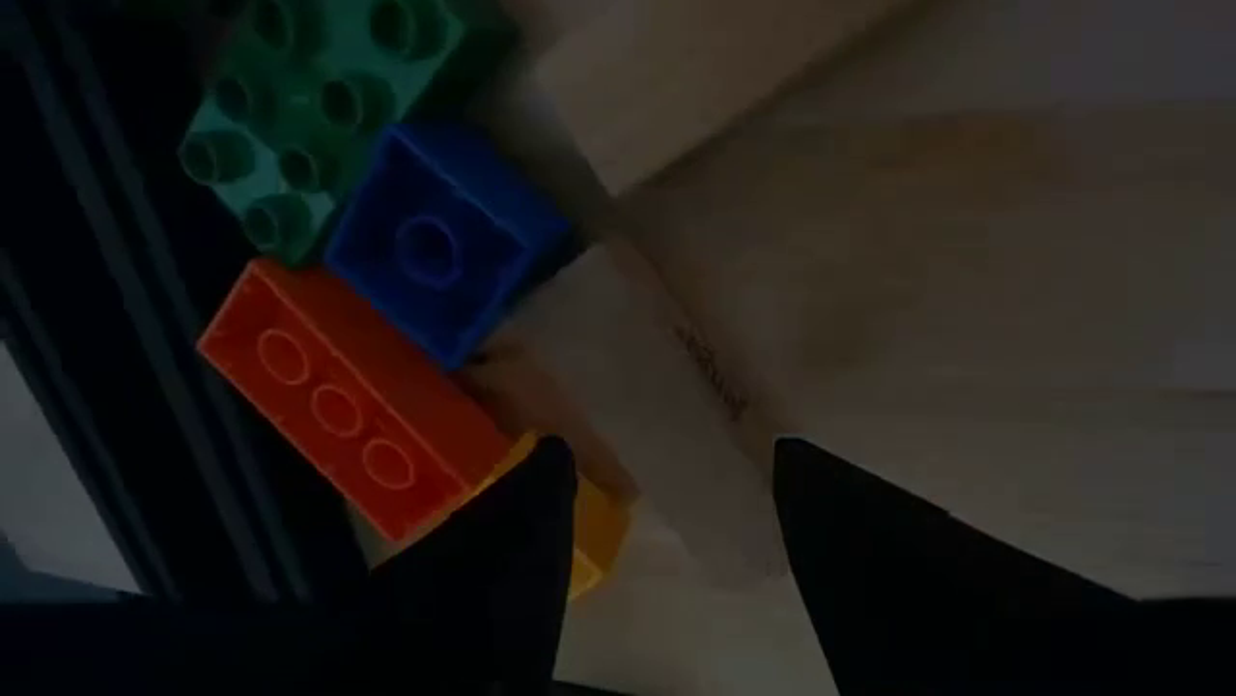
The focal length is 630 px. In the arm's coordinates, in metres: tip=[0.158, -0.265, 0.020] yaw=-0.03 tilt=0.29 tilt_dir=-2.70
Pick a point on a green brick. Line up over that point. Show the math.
Green brick: at (317, 107)
Going straight down, the gripper lands at: (691, 423)
Error right in the picture: about -0.066 m
Error up in the picture: about 0.056 m
Picture right, in the arm's axes = (cos(yaw), sin(yaw)) = (cos(-0.03), sin(-0.03)) = (1.000, -0.030)
Picture up, in the arm's axes = (-sin(yaw), cos(yaw)) = (0.030, 1.000)
Move = error right * picture right + error up * picture up = -0.066 * (1.000, -0.030) + 0.056 * (0.030, 1.000) = (-0.064, 0.058) m
New position = tip + move = (0.158, -0.265) + (-0.064, 0.058) = (0.094, -0.207) m
Distance to move = sqrt((-0.064)^2 + 0.058^2) = 0.086 m
Lined up already (within 0.02 m)? 0.086 >= 0.02, so no
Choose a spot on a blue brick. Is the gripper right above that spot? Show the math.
Blue brick: at (435, 244)
Going straight down, the gripper lands at: (691, 423)
Error right in the picture: about -0.048 m
Error up in the picture: about 0.032 m
Picture right, in the arm's axes = (cos(yaw), sin(yaw)) = (cos(-0.03), sin(-0.03)) = (1.000, -0.030)
Picture up, in the arm's axes = (-sin(yaw), cos(yaw)) = (0.030, 1.000)
Move = error right * picture right + error up * picture up = -0.048 * (1.000, -0.030) + 0.032 * (0.030, 1.000) = (-0.047, 0.033) m
New position = tip + move = (0.158, -0.265) + (-0.047, 0.033) = (0.111, -0.232) m
Distance to move = sqrt((-0.047)^2 + 0.033^2) = 0.057 m
Lined up (within 0.02 m)? 0.057 >= 0.02, so no
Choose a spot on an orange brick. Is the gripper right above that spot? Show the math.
Orange brick: at (348, 405)
Going straight down, the gripper lands at: (691, 423)
Error right in the picture: about -0.073 m
Error up in the picture: about -0.004 m
Picture right, in the arm's axes = (cos(yaw), sin(yaw)) = (cos(-0.03), sin(-0.03)) = (1.000, -0.030)
Picture up, in the arm's axes = (-sin(yaw), cos(yaw)) = (0.030, 1.000)
Move = error right * picture right + error up * picture up = -0.073 * (1.000, -0.030) + (-0.004) * (0.030, 1.000) = (-0.073, -0.002) m
New position = tip + move = (0.158, -0.265) + (-0.073, -0.002) = (0.085, -0.267) m
Distance to move = sqrt((-0.073)^2 + (-0.002)^2) = 0.073 m
Lined up (within 0.02 m)? 0.073 >= 0.02, so no
